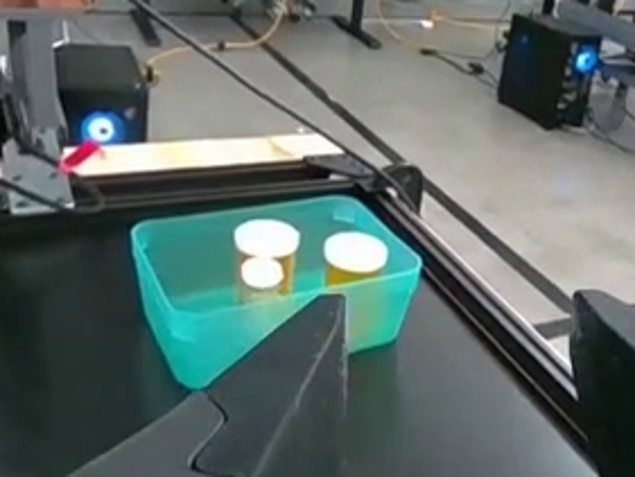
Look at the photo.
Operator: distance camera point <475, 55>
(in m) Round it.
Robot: It's 4.41 meters away.
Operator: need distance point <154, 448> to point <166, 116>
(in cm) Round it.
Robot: Estimated: 313 centimeters.
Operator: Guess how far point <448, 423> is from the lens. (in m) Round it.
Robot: The depth is 0.48 meters.
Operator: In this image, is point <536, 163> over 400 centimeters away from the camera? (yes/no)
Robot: No
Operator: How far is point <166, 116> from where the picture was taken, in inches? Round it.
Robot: Estimated at 122 inches.
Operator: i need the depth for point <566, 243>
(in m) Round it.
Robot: I'd estimate 2.45 meters.
